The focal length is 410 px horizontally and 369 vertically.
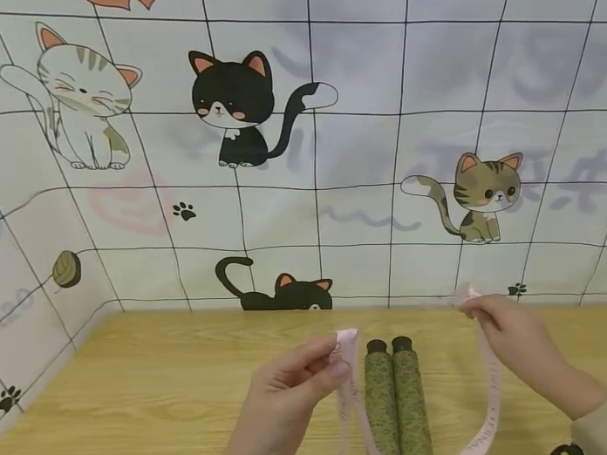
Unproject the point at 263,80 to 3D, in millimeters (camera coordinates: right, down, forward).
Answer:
(-49, -211, 564)

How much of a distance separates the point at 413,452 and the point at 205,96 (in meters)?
0.542

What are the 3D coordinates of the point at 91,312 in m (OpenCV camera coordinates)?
(-0.339, 0.155, 0.726)

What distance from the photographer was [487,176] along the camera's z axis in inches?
23.76

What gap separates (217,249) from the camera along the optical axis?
700 millimetres

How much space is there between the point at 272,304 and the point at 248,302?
44 millimetres

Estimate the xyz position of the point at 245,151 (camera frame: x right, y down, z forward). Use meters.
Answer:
(-0.081, -0.119, 0.618)

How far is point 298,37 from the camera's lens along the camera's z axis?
537 millimetres

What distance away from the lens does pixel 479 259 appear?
677 millimetres

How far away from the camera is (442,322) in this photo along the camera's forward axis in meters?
0.682

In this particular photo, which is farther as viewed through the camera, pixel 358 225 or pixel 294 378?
pixel 358 225

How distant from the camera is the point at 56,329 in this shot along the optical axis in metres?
0.653

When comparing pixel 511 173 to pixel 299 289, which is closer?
pixel 511 173

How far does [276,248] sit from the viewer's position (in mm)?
697

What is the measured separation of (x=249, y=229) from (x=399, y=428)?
38.9cm

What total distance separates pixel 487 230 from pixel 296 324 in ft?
1.228

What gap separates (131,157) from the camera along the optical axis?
0.625 meters

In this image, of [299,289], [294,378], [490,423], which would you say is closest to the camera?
[294,378]

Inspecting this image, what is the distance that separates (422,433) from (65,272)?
1.848 feet

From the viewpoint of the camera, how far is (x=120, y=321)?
739 millimetres

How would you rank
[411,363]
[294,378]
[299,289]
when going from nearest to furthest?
[294,378]
[411,363]
[299,289]

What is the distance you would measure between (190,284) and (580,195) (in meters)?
0.665

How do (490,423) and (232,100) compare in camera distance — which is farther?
(232,100)
